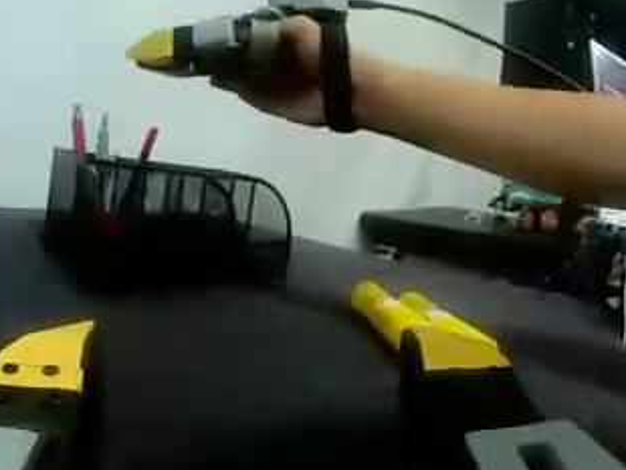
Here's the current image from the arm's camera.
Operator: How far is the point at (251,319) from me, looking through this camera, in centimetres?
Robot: Roughly 32.3 centimetres.
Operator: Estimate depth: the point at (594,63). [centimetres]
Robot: Roughly 46.6 centimetres.
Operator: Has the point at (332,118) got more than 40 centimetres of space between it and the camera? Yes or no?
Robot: No.
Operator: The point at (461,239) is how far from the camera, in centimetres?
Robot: Roughly 123.2 centimetres.
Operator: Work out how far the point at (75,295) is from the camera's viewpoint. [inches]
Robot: Roughly 11.0 inches.
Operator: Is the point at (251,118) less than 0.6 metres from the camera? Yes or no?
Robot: No.
